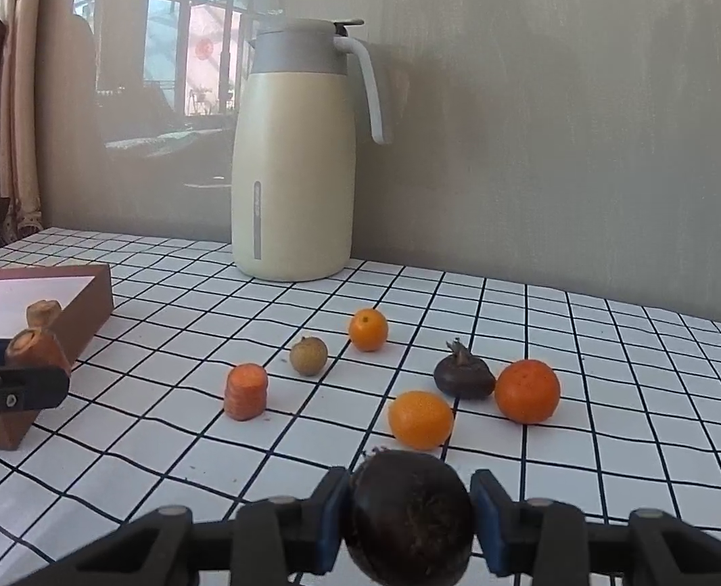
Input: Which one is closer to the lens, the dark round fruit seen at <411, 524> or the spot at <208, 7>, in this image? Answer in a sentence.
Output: Looking at the dark round fruit seen at <411, 524> and the spot at <208, 7>, what sits nearer the lens is the dark round fruit seen at <411, 524>.
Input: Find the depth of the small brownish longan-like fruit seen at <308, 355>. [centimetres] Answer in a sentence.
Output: The distance between the lens and the small brownish longan-like fruit seen at <308, 355> is 35.0 cm.
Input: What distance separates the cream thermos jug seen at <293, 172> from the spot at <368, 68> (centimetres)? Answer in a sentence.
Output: Measured in 3D, the distance from the cream thermos jug seen at <293, 172> to the spot at <368, 68> is 12.7 cm.
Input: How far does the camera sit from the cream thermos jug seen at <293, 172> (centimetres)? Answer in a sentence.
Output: Relative to the camera, the cream thermos jug seen at <293, 172> sits at a depth of 49.0 cm.
